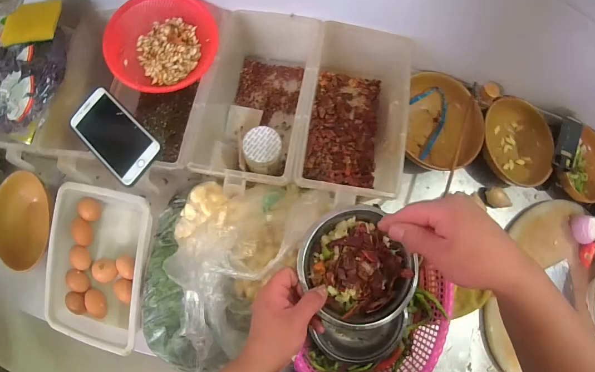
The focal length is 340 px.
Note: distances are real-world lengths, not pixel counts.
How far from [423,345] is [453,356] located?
0.118 metres

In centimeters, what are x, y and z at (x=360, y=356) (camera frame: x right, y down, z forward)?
(9.0, 25.8, 46.7)

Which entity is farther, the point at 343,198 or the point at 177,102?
the point at 177,102

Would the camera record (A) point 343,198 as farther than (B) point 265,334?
Yes

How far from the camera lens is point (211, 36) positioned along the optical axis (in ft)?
1.599

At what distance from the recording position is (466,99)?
580 mm

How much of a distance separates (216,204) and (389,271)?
0.841 feet

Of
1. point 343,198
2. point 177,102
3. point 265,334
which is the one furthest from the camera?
point 177,102

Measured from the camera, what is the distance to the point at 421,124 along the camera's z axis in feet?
2.065

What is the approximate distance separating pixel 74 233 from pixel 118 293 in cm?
14.2

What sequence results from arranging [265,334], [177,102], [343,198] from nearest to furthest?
[265,334] → [343,198] → [177,102]

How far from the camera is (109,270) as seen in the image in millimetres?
530

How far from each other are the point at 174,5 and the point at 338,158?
38.5 cm

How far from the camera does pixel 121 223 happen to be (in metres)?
0.586

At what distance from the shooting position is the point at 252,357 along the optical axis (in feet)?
1.095

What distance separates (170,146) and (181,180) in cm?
9.5

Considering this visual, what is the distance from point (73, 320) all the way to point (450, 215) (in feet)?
2.047

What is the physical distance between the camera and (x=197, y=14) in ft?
1.607

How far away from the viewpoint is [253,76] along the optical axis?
0.632 meters

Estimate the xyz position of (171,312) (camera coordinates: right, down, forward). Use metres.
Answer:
(-0.179, 0.172, 0.432)

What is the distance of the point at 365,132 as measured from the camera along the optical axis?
626mm

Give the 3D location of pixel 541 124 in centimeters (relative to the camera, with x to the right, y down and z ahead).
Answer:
(52.7, -14.5, 60.2)
